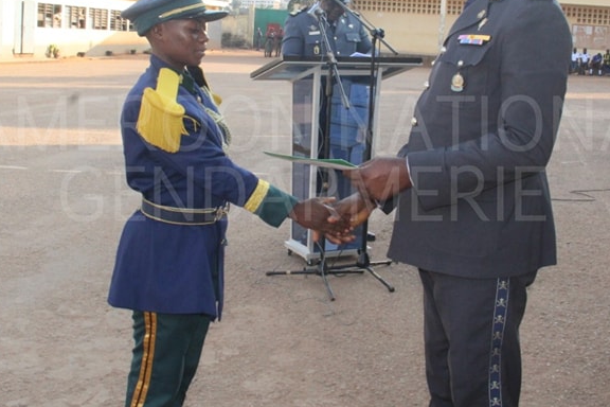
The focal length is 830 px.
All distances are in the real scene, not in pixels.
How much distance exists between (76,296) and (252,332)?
49.6 inches

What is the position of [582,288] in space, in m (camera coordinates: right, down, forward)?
(1.85, 0.56, 5.54)

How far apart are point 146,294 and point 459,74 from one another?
1.30 metres

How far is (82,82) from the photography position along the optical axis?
73.2ft

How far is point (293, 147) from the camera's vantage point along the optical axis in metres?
6.00

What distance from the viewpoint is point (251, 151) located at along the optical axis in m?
11.0

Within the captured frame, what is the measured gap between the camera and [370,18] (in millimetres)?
37025

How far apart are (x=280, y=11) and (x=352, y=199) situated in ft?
164

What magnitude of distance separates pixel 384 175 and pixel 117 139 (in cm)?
963

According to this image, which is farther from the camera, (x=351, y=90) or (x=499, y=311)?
(x=351, y=90)

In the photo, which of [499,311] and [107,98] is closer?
[499,311]

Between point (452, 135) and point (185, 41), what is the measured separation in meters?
1.01

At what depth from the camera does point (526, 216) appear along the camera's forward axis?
2.60m

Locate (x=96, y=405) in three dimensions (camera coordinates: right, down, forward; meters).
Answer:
(-0.93, 0.90, 3.75)

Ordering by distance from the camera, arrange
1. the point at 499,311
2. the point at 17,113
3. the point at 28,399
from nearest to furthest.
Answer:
1. the point at 499,311
2. the point at 28,399
3. the point at 17,113

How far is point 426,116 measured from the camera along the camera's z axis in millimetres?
2622

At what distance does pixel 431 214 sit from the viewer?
259 centimetres

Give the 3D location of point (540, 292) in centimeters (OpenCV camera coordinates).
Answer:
(154, 57, 544)

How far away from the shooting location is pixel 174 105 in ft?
8.99

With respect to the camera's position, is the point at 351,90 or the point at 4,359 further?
the point at 351,90

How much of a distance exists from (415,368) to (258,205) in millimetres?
1677

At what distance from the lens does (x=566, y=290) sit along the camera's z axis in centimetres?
548

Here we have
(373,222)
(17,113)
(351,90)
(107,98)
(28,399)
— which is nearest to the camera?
(28,399)
